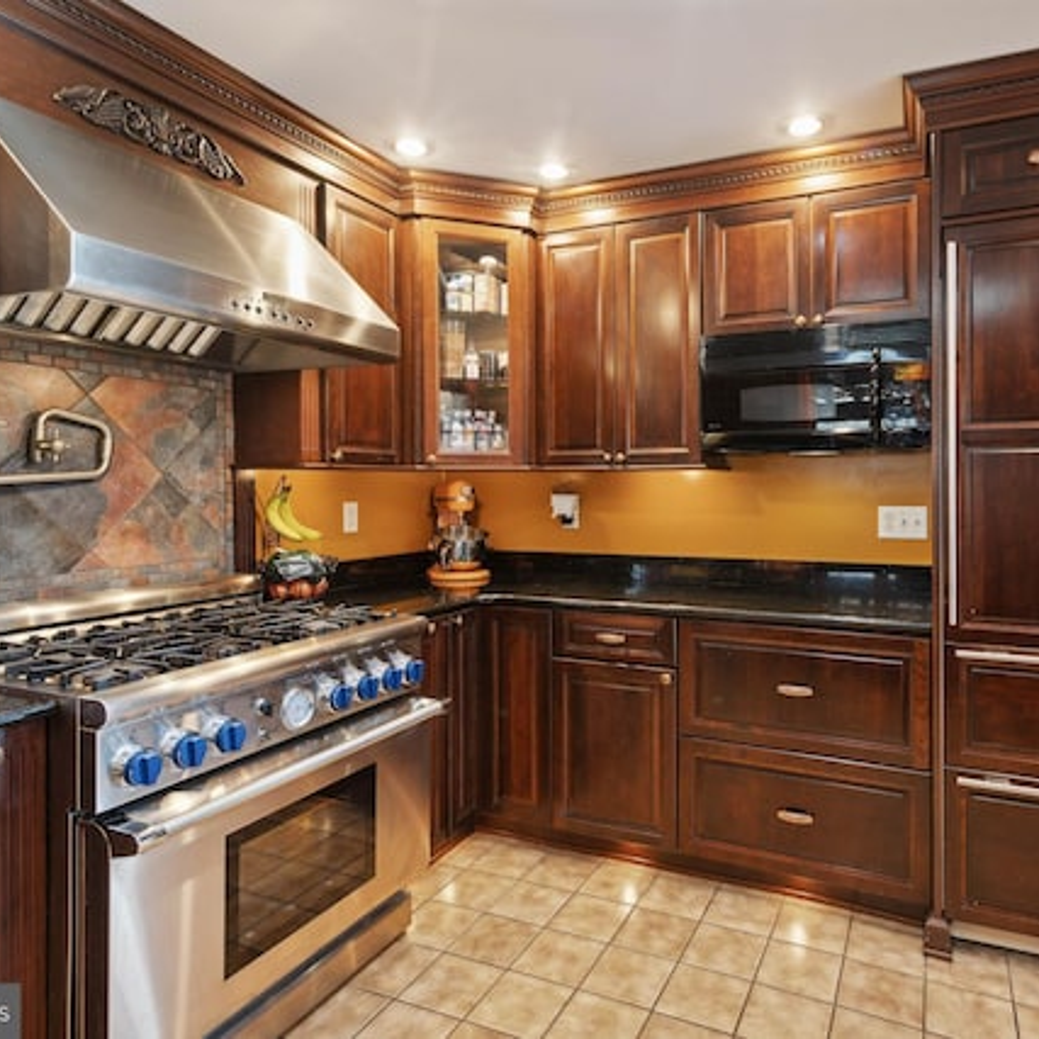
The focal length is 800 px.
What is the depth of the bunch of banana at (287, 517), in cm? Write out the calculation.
Endpoints: (280, 477), (318, 540)
Physical size ≈ 24.3 cm
Size in pixels = √((318 − 280)² + (540 − 477)²) = 74 px
Depth = focal length × physical size ÷ size in pixels = 800 × 24.3 ÷ 74 = 262.7 cm
